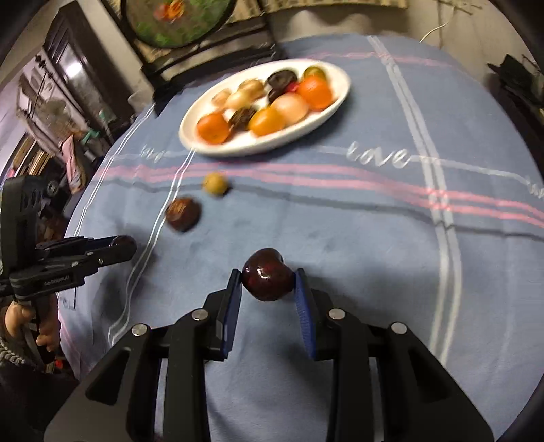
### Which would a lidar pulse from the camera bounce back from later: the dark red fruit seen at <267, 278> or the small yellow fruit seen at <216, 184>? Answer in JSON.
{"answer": "the small yellow fruit"}

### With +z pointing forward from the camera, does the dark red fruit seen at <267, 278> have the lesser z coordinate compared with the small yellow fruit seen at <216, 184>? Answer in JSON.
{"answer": "yes"}

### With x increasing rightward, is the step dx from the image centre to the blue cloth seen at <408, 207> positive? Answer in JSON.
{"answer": "yes"}

